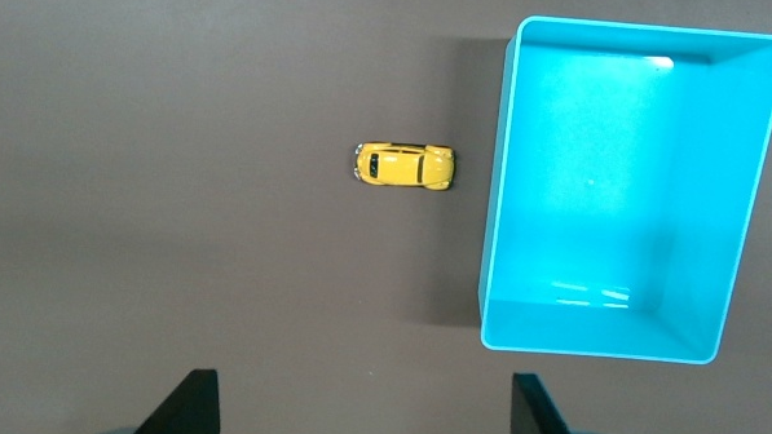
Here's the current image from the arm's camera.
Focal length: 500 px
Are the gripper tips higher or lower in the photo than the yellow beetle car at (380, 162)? The gripper tips are lower in the photo.
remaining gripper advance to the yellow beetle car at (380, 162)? The yellow beetle car at (380, 162) is 377 mm ahead.
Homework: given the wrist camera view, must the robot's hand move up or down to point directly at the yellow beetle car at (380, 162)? Direction: up.
